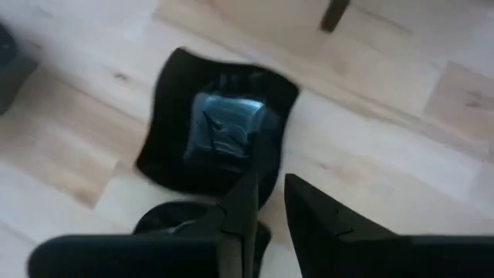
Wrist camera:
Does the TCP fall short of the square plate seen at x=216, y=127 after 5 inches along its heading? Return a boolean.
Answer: False
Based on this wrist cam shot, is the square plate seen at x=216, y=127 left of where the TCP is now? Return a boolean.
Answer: True
